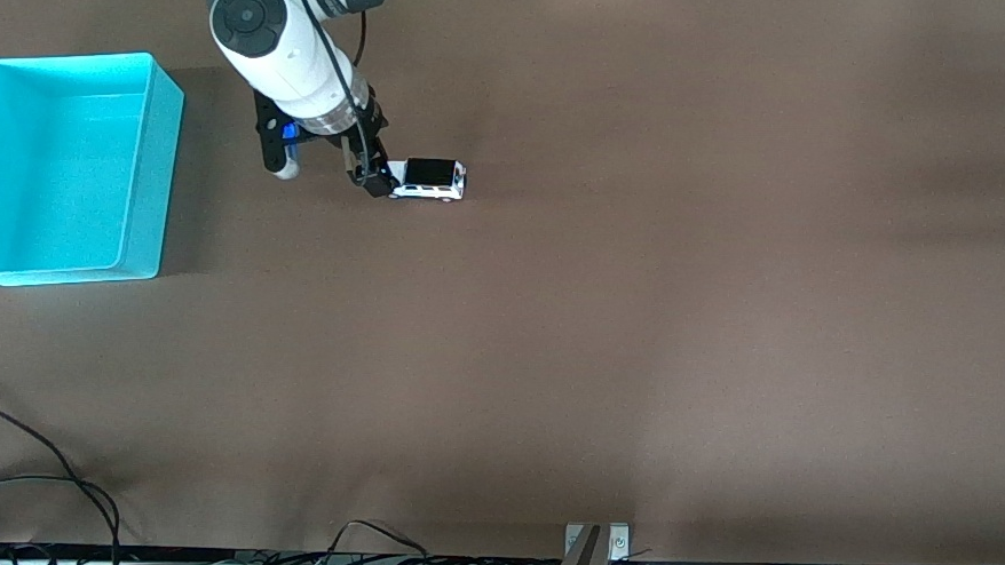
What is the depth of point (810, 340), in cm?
104.2
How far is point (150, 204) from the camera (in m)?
1.073
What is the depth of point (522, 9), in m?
1.212
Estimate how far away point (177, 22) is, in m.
1.205
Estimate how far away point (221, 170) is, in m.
1.128
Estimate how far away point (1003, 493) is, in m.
0.980
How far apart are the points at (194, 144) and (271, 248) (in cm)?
21.8
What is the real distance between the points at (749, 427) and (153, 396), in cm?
80.8
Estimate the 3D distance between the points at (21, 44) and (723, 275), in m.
1.173
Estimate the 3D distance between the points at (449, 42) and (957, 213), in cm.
82.2
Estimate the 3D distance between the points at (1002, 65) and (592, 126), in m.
0.655
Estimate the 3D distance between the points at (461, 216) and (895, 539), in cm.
73.1
